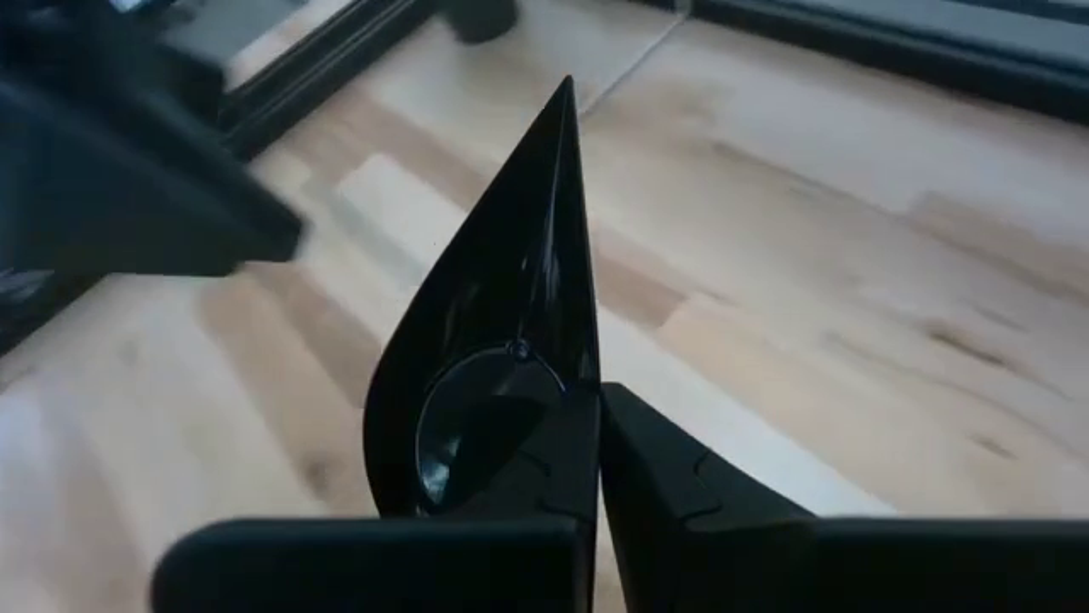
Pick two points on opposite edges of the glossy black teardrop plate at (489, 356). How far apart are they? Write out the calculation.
Real size ≈ 4.0 cm
Edges: (434, 267), (598, 380)
Size in pixels = √((598 − 434)² + (380 − 267)²) = 199 px
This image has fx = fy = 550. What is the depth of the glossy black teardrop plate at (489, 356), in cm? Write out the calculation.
Depth = focal length × real size ÷ size in pixels = 550 × 4.0 ÷ 199 = 11.1 cm
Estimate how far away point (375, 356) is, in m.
0.32
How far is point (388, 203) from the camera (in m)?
0.39
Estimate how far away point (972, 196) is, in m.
0.28
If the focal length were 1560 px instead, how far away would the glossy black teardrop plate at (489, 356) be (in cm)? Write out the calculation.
Depth = focal length × real size ÷ size in pixels = 1560 × 4.0 ÷ 199 = 31.4 cm
